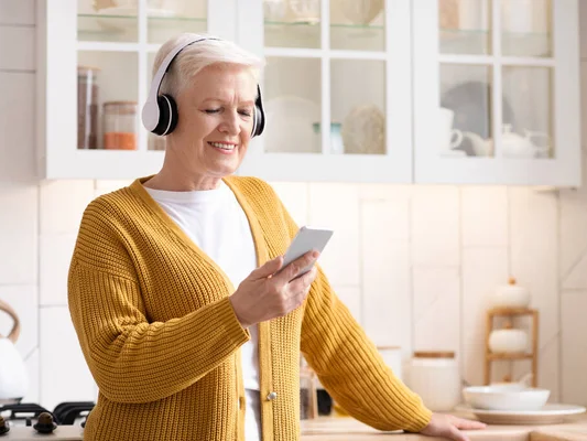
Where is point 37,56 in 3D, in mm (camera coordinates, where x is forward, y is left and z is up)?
(2764, 668, 427)

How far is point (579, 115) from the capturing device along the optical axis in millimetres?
2849

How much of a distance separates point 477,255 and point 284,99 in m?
0.79

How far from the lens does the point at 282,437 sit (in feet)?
5.81

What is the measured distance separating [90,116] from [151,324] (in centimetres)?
109

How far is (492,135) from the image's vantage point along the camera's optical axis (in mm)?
2800

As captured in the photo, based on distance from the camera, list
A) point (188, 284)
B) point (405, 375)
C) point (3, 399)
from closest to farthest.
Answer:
point (188, 284) → point (3, 399) → point (405, 375)

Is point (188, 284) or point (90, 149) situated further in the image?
point (90, 149)

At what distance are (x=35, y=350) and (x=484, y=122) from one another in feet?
4.37

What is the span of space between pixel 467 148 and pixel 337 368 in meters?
0.96

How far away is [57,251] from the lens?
9.23ft

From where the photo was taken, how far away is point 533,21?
2840 mm

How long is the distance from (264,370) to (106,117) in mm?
1085

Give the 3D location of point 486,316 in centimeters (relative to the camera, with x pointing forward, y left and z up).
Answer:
(305, -56, -28)

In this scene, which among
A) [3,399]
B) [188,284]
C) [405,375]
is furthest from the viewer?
[405,375]

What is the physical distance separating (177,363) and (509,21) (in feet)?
5.38

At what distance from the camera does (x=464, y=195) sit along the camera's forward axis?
306 cm

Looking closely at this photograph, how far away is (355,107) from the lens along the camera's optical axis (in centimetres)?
272

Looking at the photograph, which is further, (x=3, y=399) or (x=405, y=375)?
(x=405, y=375)

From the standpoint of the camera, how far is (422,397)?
281cm

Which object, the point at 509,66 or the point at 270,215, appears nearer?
the point at 270,215

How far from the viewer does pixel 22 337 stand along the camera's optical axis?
2789mm

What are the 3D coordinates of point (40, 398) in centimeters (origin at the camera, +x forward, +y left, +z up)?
(279, 67, -47)
